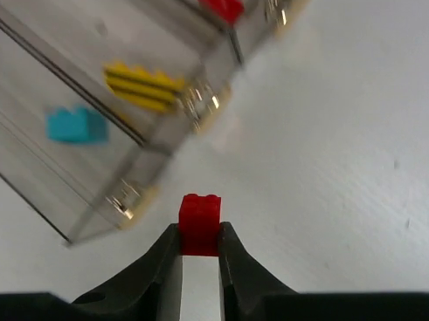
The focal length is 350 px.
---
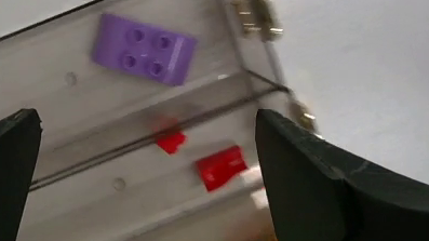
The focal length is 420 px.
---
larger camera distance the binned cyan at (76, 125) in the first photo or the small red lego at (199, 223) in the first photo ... The binned cyan.
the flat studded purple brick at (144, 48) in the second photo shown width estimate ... 3 centimetres.
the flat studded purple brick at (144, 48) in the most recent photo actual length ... 6 centimetres.
